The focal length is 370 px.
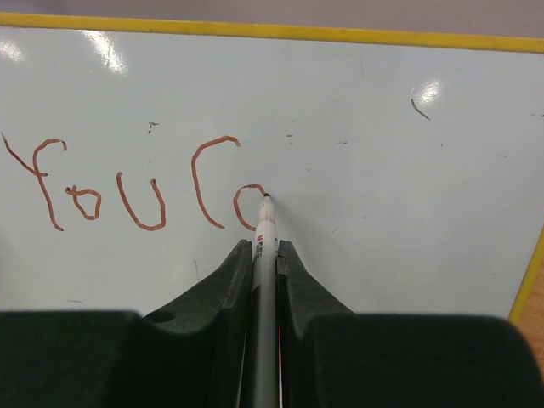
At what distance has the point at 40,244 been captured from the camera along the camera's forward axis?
231mm

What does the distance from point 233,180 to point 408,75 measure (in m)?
0.100

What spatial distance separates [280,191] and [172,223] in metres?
0.067

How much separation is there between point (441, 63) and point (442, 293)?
4.86 inches

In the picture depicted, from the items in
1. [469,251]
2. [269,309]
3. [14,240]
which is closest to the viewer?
[269,309]

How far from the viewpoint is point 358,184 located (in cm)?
18.6

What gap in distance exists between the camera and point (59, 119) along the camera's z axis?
19.6cm

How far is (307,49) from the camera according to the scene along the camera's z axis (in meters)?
0.165

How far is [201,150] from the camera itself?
191 mm

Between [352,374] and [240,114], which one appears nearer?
[352,374]

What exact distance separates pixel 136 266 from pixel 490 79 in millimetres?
215

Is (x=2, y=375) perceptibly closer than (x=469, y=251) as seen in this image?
Yes

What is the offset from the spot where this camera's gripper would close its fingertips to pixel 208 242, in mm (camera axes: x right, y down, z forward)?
(-35, 4, 63)

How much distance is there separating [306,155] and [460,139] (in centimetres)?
7.4

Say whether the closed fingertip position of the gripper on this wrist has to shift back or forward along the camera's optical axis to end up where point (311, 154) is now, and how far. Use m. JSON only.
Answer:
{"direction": "forward", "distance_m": 0.034}

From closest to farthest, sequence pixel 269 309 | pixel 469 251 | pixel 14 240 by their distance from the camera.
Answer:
1. pixel 269 309
2. pixel 469 251
3. pixel 14 240

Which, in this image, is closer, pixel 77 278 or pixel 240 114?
pixel 240 114

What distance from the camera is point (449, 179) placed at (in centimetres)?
17.8

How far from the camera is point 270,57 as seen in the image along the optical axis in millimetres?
168

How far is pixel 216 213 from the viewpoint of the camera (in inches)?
8.05

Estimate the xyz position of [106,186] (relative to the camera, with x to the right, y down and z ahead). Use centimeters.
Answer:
(-9.3, -1.0, 20.8)

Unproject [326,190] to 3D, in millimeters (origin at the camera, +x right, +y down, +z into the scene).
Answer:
(29, -7, 190)

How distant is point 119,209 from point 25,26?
10.1cm

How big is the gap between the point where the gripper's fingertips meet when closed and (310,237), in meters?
0.057

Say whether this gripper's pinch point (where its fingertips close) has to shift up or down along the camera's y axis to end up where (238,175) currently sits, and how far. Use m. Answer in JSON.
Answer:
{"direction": "up", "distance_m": 0.034}

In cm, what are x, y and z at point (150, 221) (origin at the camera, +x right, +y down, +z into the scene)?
(-7.0, 1.0, 21.3)

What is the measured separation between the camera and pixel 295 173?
0.188m
